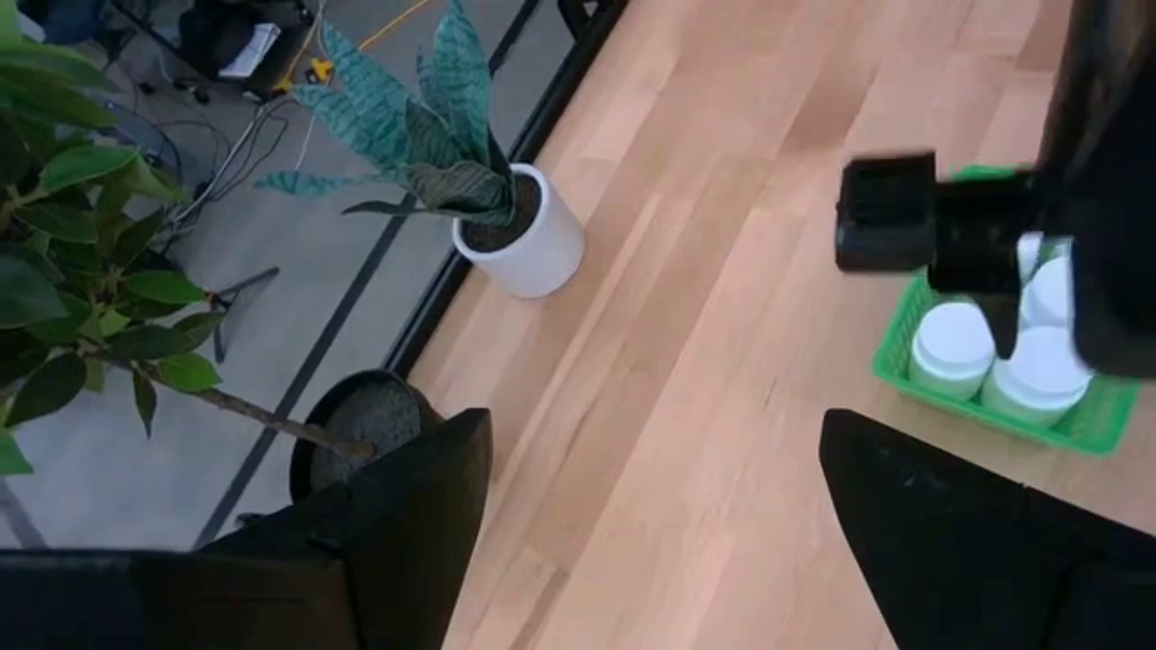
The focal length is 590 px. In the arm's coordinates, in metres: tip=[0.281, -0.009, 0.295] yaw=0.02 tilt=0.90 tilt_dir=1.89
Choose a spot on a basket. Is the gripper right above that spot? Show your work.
Basket: at (1090, 430)
Where the gripper would land: (768, 579)
Error right in the picture ≈ 0.175 m
Error up in the picture ≈ 0.063 m
Picture right, in the arm's axes = (cos(yaw), sin(yaw)) = (cos(0.02), sin(0.02)) = (1.000, 0.020)
Picture up, in the arm's axes = (-sin(yaw), cos(yaw)) = (-0.020, 1.000)
Move = error right × picture right + error up × picture up = 0.175 × (1.000, 0.020) + 0.063 × (-0.020, 1.000) = (0.174, 0.067) m
New position = tip + move = (0.281, -0.009) + (0.174, 0.067) = (0.455, 0.058) m
Length of the move = √(0.174² + 0.067²) = 0.186 m
Lined up (within 0.02 m)? 0.186 ≥ 0.02, so no
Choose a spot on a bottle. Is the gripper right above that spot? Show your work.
Bottle: at (952, 345)
Where the gripper would land: (768, 579)
Error right in the picture ≈ 0.114 m
Error up in the picture ≈ 0.102 m
Picture right, in the arm's axes = (cos(yaw), sin(yaw)) = (cos(0.02), sin(0.02)) = (1.000, 0.020)
Picture up, in the arm's axes = (-sin(yaw), cos(yaw)) = (-0.020, 1.000)
Move = error right × picture right + error up × picture up = 0.114 × (1.000, 0.020) + 0.102 × (-0.020, 1.000) = (0.112, 0.104) m
New position = tip + move = (0.281, -0.009) + (0.112, 0.104) = (0.393, 0.095) m
Length of the move = √(0.112² + 0.104²) = 0.153 m
Lined up (within 0.02 m)? 0.153 ≥ 0.02, so no
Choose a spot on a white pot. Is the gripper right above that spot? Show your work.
White pot: at (531, 268)
Where the gripper would land: (768, 579)
Error right in the picture ≈ -0.154 m
Error up in the picture ≈ 0.243 m
Picture right, in the arm's axes = (cos(yaw), sin(yaw)) = (cos(0.02), sin(0.02)) = (1.000, 0.020)
Picture up, in the arm's axes = (-sin(yaw), cos(yaw)) = (-0.020, 1.000)
Move = error right × picture right + error up × picture up = -0.154 × (1.000, 0.020) + 0.243 × (-0.020, 1.000) = (-0.159, 0.240) m
New position = tip + move = (0.281, -0.009) + (-0.159, 0.240) = (0.122, 0.231) m
Length of the move = √((-0.159)² + 0.240²) = 0.288 m
Lined up (within 0.02 m)? 0.288 ≥ 0.02, so no
